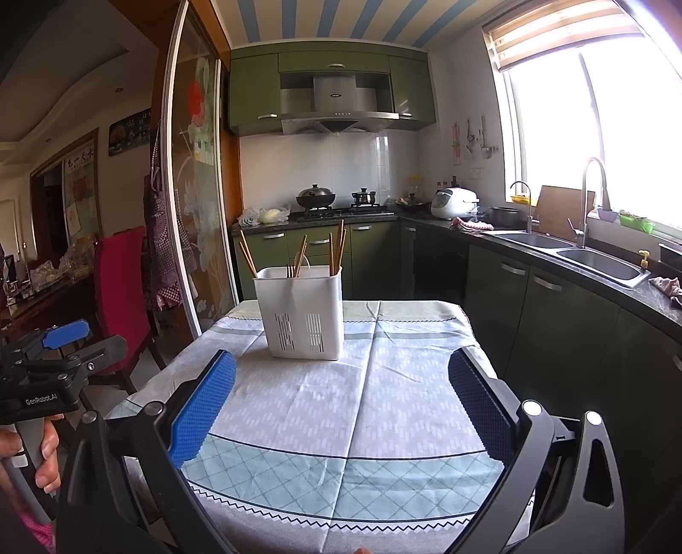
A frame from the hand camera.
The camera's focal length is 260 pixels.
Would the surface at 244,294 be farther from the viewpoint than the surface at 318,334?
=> yes
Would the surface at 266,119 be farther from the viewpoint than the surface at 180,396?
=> yes
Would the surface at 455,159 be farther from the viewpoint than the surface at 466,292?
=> yes
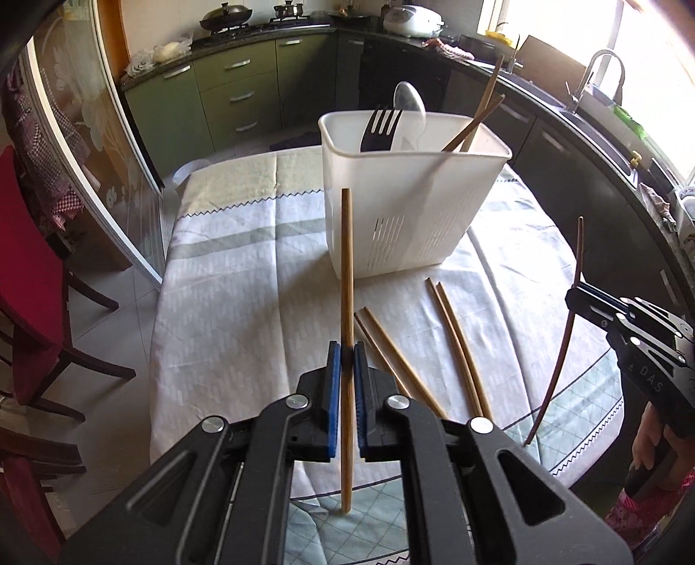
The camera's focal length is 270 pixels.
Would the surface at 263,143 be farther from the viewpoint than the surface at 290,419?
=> yes
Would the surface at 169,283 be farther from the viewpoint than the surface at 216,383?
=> yes
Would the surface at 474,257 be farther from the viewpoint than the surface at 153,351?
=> yes
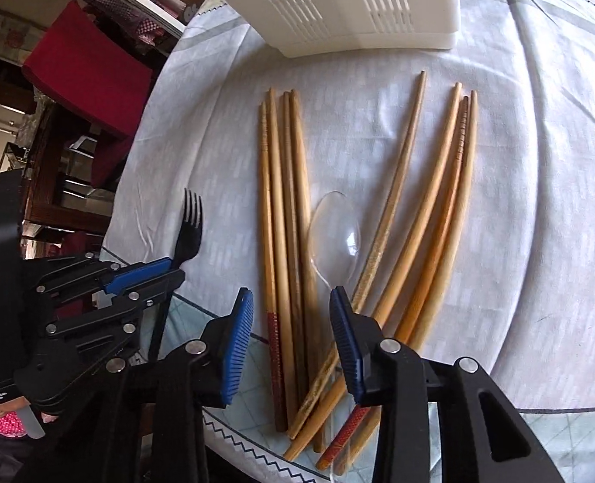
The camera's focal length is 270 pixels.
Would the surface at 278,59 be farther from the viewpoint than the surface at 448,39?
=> yes
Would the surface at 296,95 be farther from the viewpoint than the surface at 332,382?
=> yes
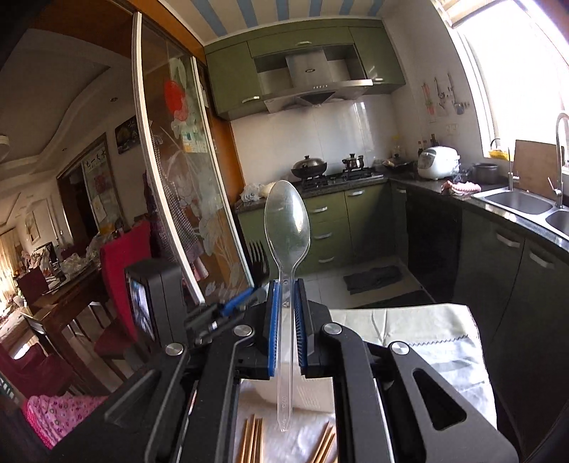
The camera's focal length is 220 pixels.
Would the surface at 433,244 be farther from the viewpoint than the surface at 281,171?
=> no
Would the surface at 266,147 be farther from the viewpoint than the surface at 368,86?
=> yes
